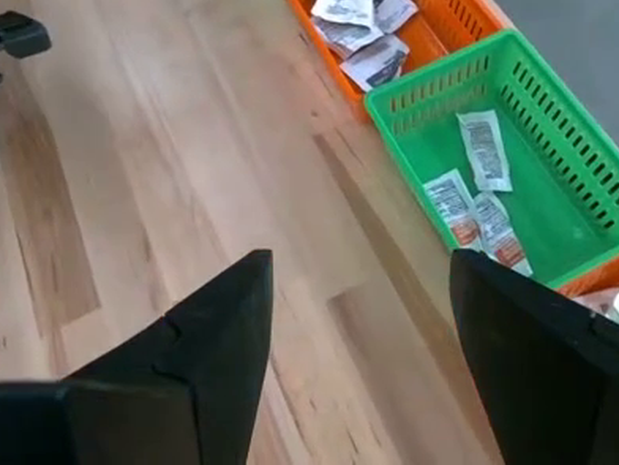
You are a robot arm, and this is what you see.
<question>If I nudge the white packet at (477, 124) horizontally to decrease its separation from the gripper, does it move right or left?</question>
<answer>left</answer>
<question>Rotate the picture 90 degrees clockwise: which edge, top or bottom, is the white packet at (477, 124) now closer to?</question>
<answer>bottom</answer>
